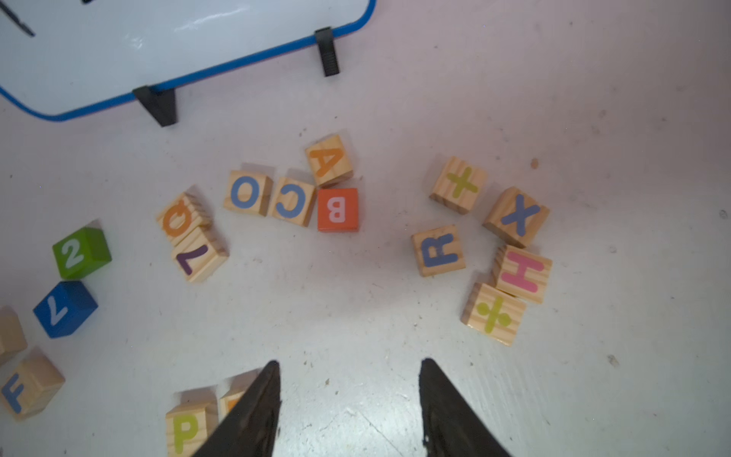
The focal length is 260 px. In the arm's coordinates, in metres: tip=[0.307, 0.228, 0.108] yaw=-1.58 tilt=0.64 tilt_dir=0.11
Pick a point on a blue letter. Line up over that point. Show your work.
Blue letter: pixel (435, 243)
Going straight down, the gripper lands at: (368, 324)
Gap right in the image ≈ 0.049 m
Gap up in the image ≈ 0.055 m
Image right, in the arm's axes = (cos(yaw), sin(yaw)) = (cos(-1.58), sin(-1.58)) = (-0.009, -1.000)
Image up, in the arm's axes = (-sin(yaw), cos(yaw)) = (1.000, -0.009)
Move = gap right × image right + gap up × image up = 0.049 × (-0.009, -1.000) + 0.055 × (1.000, -0.009) = (0.055, -0.049) m
Goal = tip + move = (0.307, 0.228) + (0.055, -0.049) = (0.362, 0.179) m
Length of the move = √(0.055² + (-0.049)²) = 0.074 m
Lined up to begin with (within 0.02 m)? 0.074 ≥ 0.02, so no
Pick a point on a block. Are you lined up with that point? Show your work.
Block: pixel (493, 310)
Going straight down, the gripper lands at: (368, 324)
Gap right in the image ≈ 0.086 m
Gap up in the image ≈ 0.013 m
Image right, in the arm's axes = (cos(yaw), sin(yaw)) = (cos(-1.58), sin(-1.58)) = (-0.009, -1.000)
Image up, in the arm's axes = (-sin(yaw), cos(yaw)) = (1.000, -0.009)
Move = gap right × image right + gap up × image up = 0.086 × (-0.009, -1.000) + 0.013 × (1.000, -0.009) = (0.012, -0.086) m
Goal = tip + move = (0.307, 0.228) + (0.012, -0.086) = (0.319, 0.142) m
Length of the move = √(0.012² + (-0.086)²) = 0.087 m
Lined up (within 0.02 m)? 0.087 ≥ 0.02, so no
